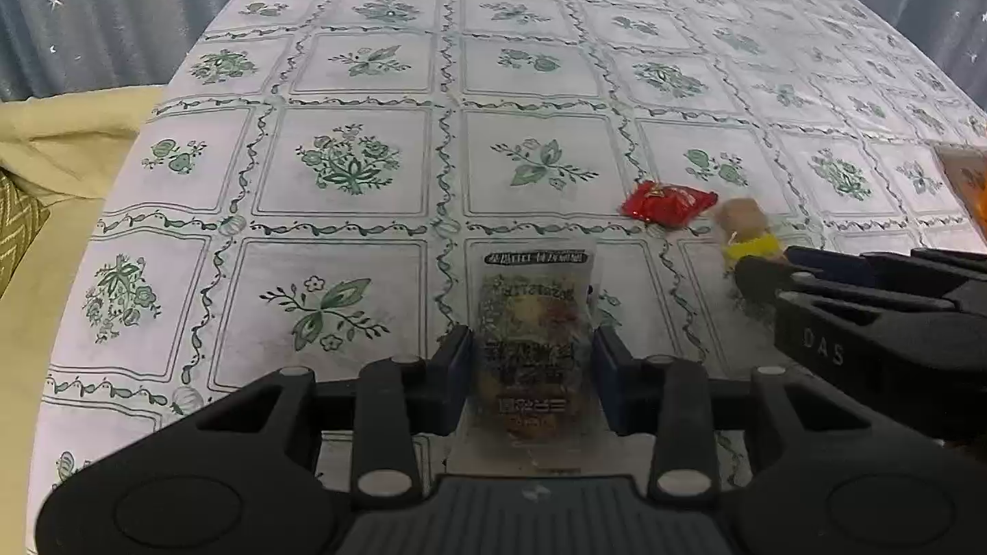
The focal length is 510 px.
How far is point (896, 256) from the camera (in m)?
0.18
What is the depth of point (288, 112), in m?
0.26
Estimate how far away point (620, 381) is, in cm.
10.6
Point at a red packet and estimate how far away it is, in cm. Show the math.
Location: (664, 204)
Edges: (628, 197), (701, 212)
Apparent size = √((701 − 628)² + (212 − 197)²) = 75 px
Actual size ≈ 3.7 cm
Distance = focal length × actual size ÷ apparent size = 510 × 3.7 ÷ 75 = 25.2 cm
